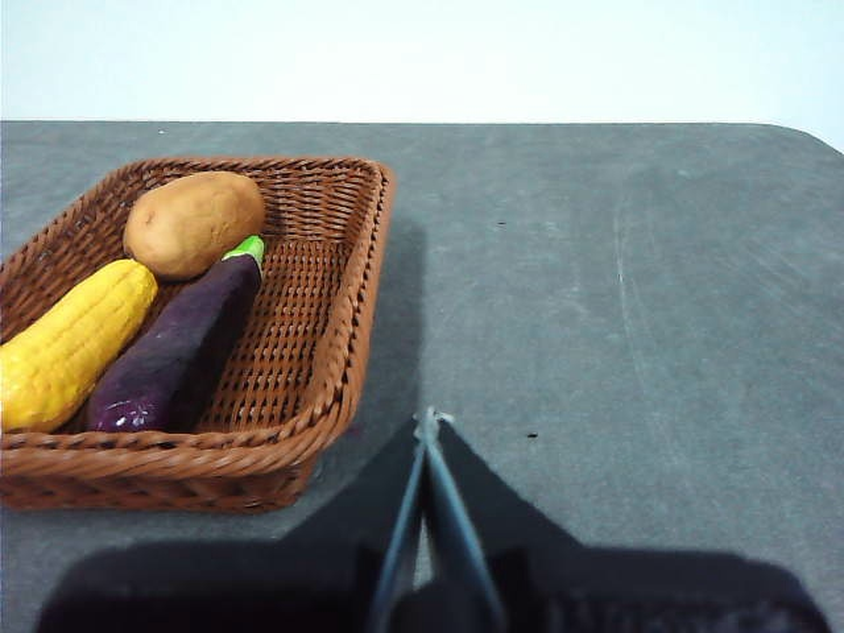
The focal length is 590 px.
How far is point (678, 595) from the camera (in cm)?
5.3
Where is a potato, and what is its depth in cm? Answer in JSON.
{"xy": [182, 224], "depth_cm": 35.7}
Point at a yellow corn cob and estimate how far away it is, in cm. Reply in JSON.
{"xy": [54, 361], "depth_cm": 25.8}
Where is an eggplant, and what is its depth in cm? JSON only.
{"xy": [160, 385], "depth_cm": 24.7}
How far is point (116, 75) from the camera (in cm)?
69.6
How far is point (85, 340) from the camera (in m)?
0.275
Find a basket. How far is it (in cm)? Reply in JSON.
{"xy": [292, 383], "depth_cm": 31.4}
